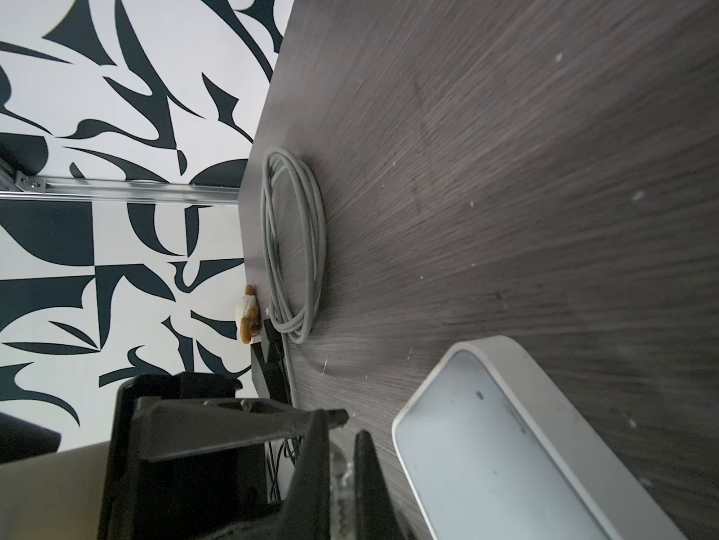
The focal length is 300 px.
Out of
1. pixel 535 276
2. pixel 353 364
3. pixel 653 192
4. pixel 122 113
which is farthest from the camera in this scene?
pixel 122 113

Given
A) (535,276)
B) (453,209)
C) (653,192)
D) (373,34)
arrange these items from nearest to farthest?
(653,192) < (535,276) < (453,209) < (373,34)

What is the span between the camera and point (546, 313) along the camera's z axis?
10.3 cm

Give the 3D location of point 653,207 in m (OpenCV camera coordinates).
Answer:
(0.075, -0.015, 0.078)

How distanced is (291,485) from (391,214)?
0.450 feet

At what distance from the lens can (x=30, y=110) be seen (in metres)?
0.43

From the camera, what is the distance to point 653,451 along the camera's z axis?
81 mm

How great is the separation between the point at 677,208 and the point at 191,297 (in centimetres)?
77.8

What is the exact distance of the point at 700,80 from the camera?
7.0 centimetres

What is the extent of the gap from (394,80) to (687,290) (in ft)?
0.49

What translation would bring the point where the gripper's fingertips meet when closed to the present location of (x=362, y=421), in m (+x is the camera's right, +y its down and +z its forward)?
(0.005, 0.055, 0.131)

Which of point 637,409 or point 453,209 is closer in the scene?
point 637,409

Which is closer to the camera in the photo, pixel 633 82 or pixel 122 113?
pixel 633 82

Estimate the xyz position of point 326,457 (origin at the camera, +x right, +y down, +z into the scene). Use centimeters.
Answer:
(-0.9, 4.6, 7.9)

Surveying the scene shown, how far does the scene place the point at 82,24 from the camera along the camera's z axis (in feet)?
1.09

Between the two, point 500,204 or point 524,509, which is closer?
point 524,509

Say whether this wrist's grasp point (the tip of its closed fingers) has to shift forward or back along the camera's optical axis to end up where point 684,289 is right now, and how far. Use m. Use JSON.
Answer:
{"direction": "back", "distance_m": 0.020}

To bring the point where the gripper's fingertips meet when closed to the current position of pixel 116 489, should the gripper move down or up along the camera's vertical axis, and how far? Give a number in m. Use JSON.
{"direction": "down", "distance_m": 0.032}

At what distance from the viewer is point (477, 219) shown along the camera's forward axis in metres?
0.12

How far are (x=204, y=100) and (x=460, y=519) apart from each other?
0.56m

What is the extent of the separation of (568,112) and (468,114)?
0.131 ft

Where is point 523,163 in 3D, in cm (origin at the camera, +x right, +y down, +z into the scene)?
(5.7, -3.5, 10.7)

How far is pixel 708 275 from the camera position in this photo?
2.77 inches

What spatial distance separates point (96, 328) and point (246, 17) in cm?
61.3

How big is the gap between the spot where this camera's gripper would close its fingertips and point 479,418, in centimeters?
4.3

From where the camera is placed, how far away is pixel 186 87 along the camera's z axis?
17.11 inches

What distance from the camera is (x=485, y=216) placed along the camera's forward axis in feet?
0.40
